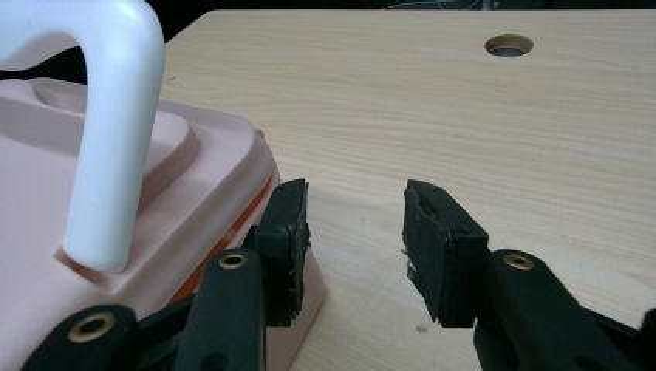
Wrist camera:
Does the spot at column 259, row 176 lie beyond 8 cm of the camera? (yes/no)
Yes

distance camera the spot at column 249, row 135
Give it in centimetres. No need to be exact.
Close to 14 cm.

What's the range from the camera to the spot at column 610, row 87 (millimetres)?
That's 309 mm.

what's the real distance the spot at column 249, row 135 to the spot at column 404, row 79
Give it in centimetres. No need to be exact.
29 cm or so.

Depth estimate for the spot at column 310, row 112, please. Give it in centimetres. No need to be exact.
I'd estimate 38 cm.

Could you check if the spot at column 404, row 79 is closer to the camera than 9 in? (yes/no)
No

